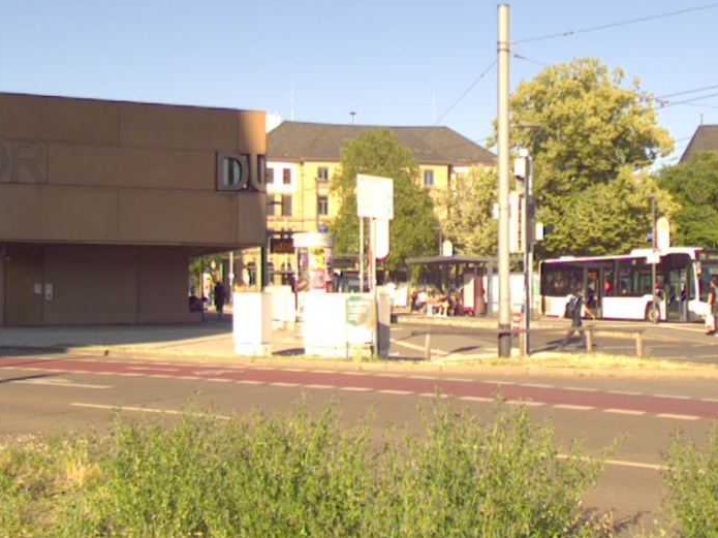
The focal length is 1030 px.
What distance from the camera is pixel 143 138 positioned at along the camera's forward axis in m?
35.6

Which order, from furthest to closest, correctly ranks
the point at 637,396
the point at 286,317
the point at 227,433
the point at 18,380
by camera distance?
the point at 286,317 > the point at 18,380 > the point at 637,396 > the point at 227,433

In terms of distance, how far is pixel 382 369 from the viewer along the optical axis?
706 inches

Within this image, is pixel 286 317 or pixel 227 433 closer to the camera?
pixel 227 433

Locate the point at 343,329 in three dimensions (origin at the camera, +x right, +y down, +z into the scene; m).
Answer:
(-0.29, 1.19, 20.82)

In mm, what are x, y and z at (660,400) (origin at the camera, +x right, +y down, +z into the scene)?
(4047, 1698, 13552)

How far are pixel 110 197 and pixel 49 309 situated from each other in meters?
5.38

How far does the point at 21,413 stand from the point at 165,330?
81.0 feet

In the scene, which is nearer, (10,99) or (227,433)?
(227,433)

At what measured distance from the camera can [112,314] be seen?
127 ft

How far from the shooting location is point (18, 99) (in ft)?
113

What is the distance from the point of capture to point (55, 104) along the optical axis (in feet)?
114

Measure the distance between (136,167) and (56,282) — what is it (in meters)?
5.61

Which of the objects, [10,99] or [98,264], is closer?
[10,99]

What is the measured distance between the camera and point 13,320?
1481 inches

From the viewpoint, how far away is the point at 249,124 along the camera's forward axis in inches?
1449

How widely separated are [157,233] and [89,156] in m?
3.33

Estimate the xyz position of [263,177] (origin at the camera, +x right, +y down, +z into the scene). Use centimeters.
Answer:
(-364, -350, 4058)

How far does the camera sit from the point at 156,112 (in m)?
35.8

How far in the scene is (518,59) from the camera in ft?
69.7

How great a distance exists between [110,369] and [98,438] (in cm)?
929

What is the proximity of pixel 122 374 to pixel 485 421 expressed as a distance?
9.10m

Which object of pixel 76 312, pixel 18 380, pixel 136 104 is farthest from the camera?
pixel 76 312
